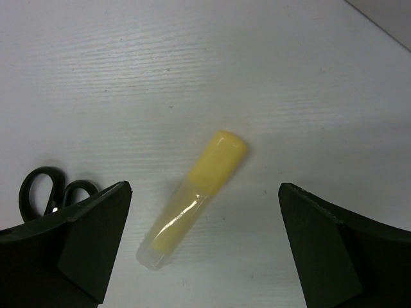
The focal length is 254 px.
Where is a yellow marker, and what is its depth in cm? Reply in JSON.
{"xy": [193, 199], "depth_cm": 17.4}
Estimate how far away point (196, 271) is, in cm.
19.6
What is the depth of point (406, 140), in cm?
16.6
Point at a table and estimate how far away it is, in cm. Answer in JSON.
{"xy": [263, 212], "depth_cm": 18.3}
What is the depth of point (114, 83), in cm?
17.8
